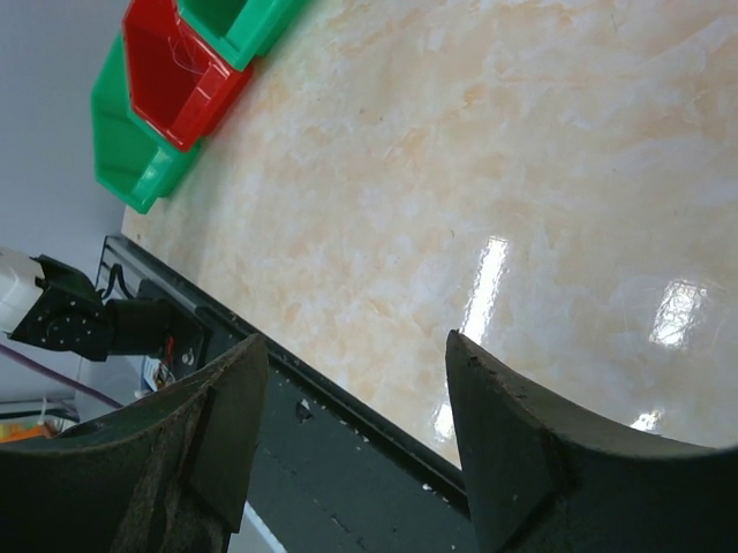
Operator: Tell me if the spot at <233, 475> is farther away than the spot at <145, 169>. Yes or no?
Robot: no
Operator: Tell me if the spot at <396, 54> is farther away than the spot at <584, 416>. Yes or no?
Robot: yes
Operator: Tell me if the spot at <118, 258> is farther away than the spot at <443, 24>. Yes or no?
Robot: yes
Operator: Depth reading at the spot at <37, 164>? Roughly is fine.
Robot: around 65cm
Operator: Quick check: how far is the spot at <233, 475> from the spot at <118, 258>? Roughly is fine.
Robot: around 68cm
